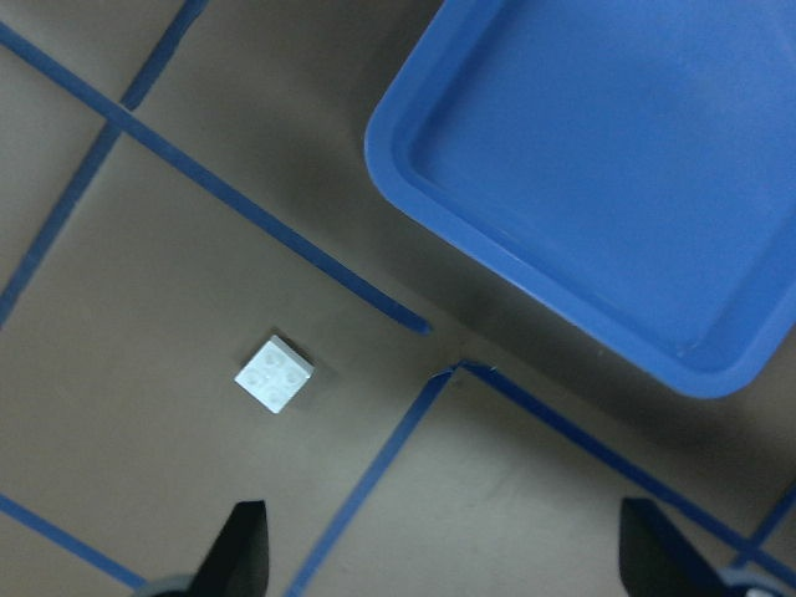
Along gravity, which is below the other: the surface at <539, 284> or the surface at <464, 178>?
The surface at <464, 178>.
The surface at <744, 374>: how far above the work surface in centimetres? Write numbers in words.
Three centimetres.
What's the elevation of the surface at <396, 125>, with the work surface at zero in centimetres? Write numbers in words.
Three centimetres.
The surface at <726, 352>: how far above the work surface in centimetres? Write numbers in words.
Two centimetres.
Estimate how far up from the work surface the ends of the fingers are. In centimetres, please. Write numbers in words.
Twenty centimetres.
